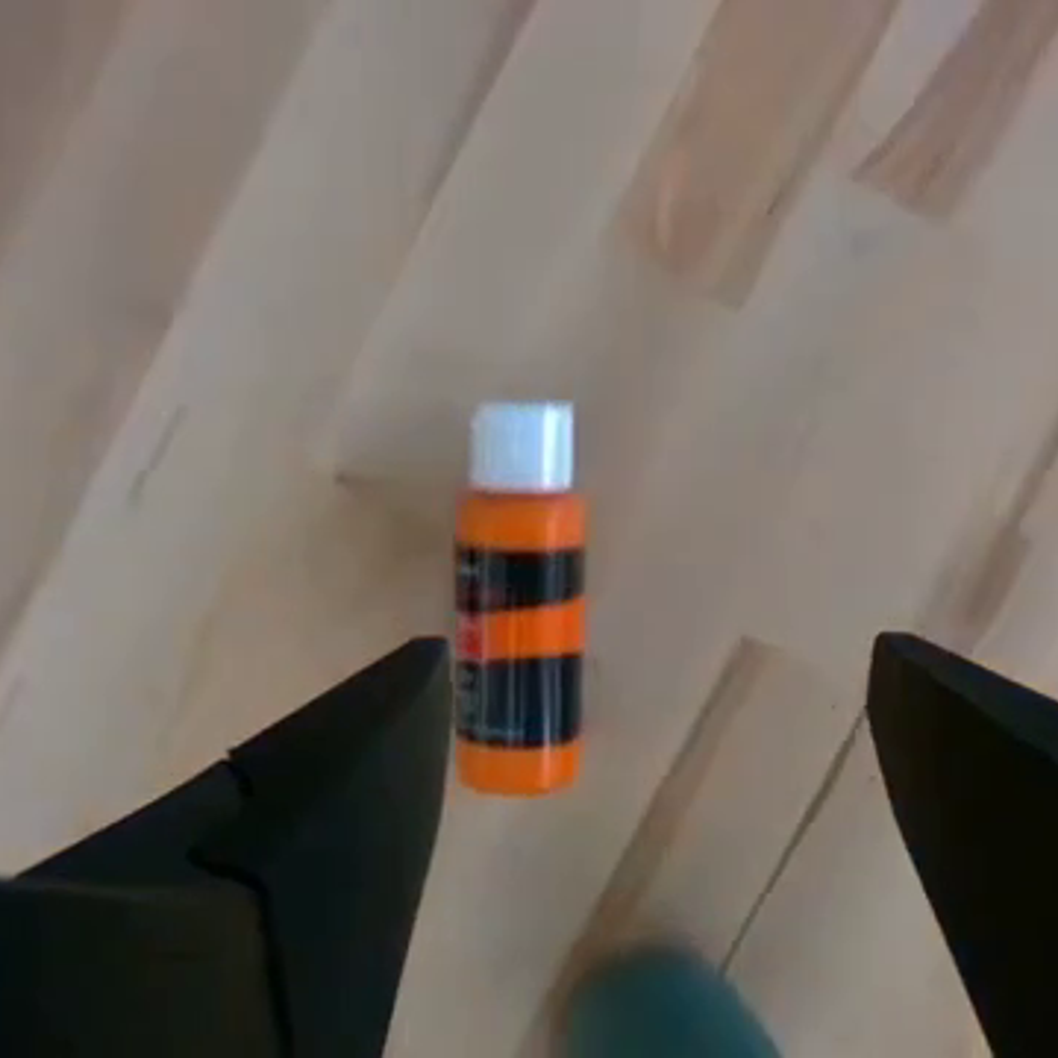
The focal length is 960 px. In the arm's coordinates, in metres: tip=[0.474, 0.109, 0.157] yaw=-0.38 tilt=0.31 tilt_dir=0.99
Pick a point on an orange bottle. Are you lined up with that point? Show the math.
Orange bottle: pixel (515, 606)
Going straight down, the gripper lands at: (593, 555)
Gap right in the image ≈ -0.022 m
Gap up in the image ≈ -0.010 m
Image right, in the arm's axes = (cos(yaw), sin(yaw)) = (cos(-0.38), sin(-0.38)) = (0.929, -0.371)
Image up, in the arm's axes = (-sin(yaw), cos(yaw)) = (0.371, 0.929)
Move = gap right × image right + gap up × image up = -0.022 × (0.929, -0.371) + (-0.010) × (0.371, 0.929) = (-0.024, -0.001) m
Target = tip + move = (0.474, 0.109) + (-0.024, -0.001) = (0.450, 0.108) m
Distance to move = √((-0.024)² + (-0.001)²) = 0.024 m
Lined up (within 0.02 m)? 0.024 ≥ 0.02, so no
